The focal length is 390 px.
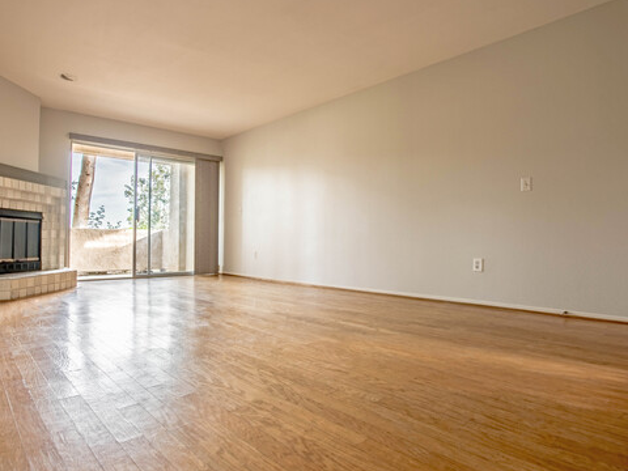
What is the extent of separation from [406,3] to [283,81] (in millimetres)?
1823

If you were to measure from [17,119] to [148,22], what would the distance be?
2.47 m

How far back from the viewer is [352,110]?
16.5ft

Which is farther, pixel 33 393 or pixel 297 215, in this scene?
pixel 297 215

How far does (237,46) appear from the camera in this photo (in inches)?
145

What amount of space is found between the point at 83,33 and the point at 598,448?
4.34m

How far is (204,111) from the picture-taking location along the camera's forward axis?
5.58m

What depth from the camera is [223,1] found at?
299 cm

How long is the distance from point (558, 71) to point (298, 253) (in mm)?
3585

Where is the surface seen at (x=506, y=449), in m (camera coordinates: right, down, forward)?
(0.57, 0.64, 1.24)

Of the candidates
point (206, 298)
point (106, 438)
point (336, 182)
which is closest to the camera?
point (106, 438)

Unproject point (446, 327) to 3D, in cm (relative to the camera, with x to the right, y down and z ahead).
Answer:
(93, 66, 292)

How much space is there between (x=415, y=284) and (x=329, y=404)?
3.02m

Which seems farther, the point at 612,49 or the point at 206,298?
the point at 206,298

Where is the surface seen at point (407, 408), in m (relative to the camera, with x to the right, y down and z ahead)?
(0.34, 0.64, 1.50)

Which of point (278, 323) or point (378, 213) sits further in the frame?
point (378, 213)

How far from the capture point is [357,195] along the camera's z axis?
4.95 metres

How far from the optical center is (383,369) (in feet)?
6.36

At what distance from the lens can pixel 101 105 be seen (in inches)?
203

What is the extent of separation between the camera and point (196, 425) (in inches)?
50.3

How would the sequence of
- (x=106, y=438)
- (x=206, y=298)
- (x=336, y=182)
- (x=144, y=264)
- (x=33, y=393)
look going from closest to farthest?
(x=106, y=438)
(x=33, y=393)
(x=206, y=298)
(x=336, y=182)
(x=144, y=264)

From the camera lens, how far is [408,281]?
4397mm

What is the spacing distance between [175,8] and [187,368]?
2.77m
